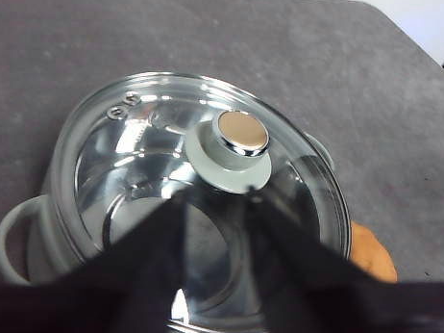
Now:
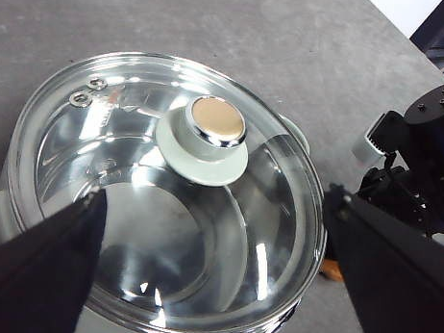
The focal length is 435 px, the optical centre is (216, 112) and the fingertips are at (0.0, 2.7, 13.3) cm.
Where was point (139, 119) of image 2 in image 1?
[169, 137]
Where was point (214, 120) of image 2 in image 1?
[239, 132]
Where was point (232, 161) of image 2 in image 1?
[255, 170]
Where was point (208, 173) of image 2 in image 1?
[233, 181]
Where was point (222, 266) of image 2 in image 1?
[248, 275]
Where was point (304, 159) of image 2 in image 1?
[327, 173]
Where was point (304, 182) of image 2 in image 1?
[327, 195]
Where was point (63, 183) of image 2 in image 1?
[99, 195]
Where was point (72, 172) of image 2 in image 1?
[108, 184]
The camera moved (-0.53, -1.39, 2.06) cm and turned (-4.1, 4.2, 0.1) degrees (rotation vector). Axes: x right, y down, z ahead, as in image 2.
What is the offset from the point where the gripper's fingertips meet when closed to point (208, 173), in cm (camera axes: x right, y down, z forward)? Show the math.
In image 1: (233, 181)
Lens distortion: small
Corrected for the turn = (233, 181) rotated by (4.1, -4.2, -0.1) degrees = (201, 149)
Disparity in y = 149 - 173 = -24 px
Pixels from centre = 149 - 112 = 37 px
Depth = (focal length · move down - pixels from centre · move ahead) / disparity = (435 · (-1.39) - 37 · 2.06) / (-24) = (-604.65 - 76.22) / (-24) = -680.87 / (-24) = 28.4 cm
Right of the camera = (x - centre x) · depth / focal length = (208 - 216) · 28.4 / 435 = -0.5 cm
Down from the camera = (y - centre y) · depth / focal length = (173 - 112) · 28.4 / 435 = 4.0 cm
Offset = (right, down, depth) - fingertips = (-0.5, 4.0, 28.4) - (0.0, 2.7, 13.3) = (-0.5, 1.3, 15.1) cm
Would the fingertips close on that exact spot? no
